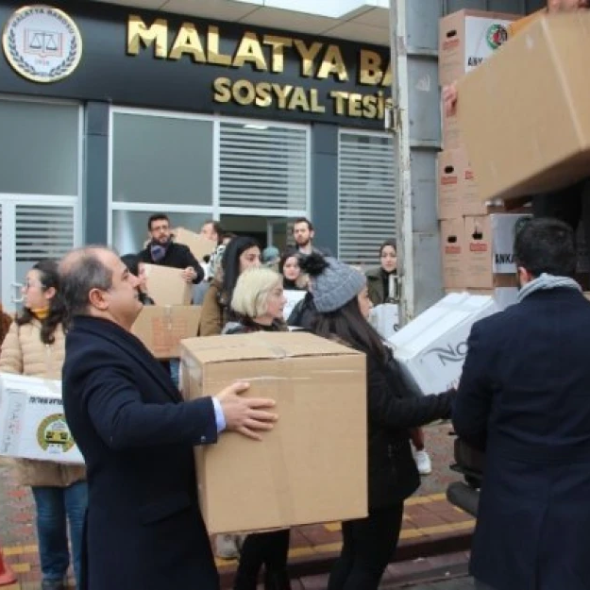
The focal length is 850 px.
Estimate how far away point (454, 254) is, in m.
4.227
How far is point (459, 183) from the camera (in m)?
4.180
